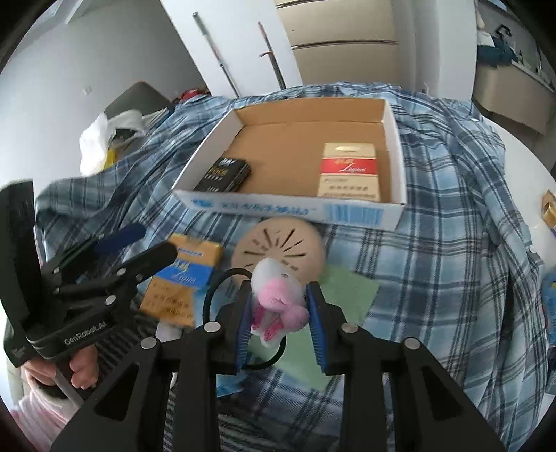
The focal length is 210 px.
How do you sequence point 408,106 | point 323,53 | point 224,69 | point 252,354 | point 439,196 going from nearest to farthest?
1. point 252,354
2. point 439,196
3. point 408,106
4. point 323,53
5. point 224,69

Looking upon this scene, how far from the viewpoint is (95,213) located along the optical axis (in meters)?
0.26

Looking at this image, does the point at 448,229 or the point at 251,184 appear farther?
the point at 251,184

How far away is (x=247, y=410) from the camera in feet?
0.42

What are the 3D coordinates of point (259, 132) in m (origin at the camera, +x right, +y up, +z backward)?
(-0.029, 0.155, -0.308)

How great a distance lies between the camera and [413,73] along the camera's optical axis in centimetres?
98.5

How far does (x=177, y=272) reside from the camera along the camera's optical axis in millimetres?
174

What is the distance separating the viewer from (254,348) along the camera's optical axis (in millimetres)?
153

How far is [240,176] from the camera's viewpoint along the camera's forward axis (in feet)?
0.81

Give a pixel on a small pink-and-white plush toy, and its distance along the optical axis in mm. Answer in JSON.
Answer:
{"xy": [278, 299], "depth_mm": 96}

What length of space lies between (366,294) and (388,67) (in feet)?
3.61

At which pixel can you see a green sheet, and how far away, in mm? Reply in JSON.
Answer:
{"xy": [348, 296], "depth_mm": 155}

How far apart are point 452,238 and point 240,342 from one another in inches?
7.61

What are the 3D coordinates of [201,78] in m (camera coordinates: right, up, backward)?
(-1.244, 2.513, -2.677)

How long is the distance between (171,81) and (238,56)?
1840 millimetres

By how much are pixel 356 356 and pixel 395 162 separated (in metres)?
0.18

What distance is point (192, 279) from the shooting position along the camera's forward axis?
0.569 feet

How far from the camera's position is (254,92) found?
1501mm

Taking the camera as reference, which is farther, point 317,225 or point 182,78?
point 182,78
